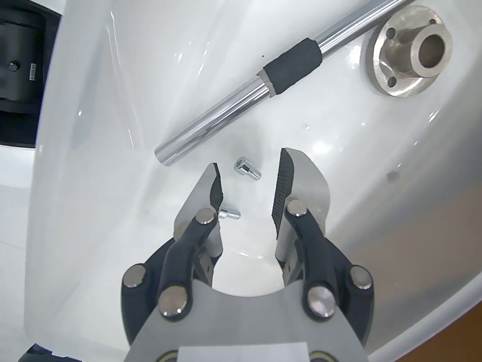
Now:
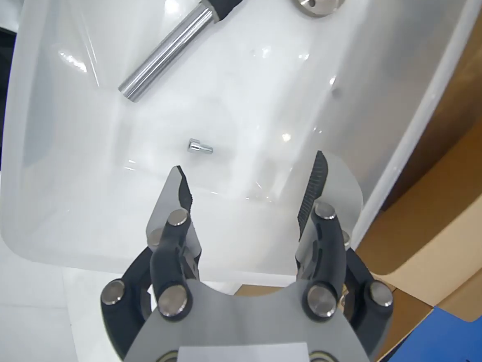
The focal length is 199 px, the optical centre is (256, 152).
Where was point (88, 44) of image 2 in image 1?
[127, 104]
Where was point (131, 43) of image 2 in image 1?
[173, 108]
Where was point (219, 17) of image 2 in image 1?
[276, 92]
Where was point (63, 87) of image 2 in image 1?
[98, 143]
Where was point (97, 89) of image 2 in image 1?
[133, 150]
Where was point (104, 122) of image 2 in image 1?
[136, 181]
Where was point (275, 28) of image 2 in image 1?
[338, 104]
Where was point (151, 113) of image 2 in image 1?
[184, 178]
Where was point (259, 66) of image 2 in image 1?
[310, 143]
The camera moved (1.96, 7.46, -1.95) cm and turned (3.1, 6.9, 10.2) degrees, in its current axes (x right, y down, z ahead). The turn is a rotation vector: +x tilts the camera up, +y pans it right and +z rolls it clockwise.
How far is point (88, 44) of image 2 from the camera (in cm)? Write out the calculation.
Match in image 1: (127, 104)
Lens distortion: too large to triangulate
Depth ~ 14.5 cm
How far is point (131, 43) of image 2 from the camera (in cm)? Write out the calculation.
Match in image 1: (173, 108)
Lens distortion: small
With the camera's turn undone = (173, 108) rotated by (-3.1, -6.9, -10.2) degrees = (138, 135)
Disparity in y = 135 - 43 = 92 px
Pixels from centre = 135 - 152 = -17 px
Depth = (focal length * move down - pixels from centre * move ahead) / disparity = (199 * 7.46 - (-17) * (-1.95)) / 92 = (1484.54 - 33.15) / 92 = 1451.39 / 92 = 15.8 cm
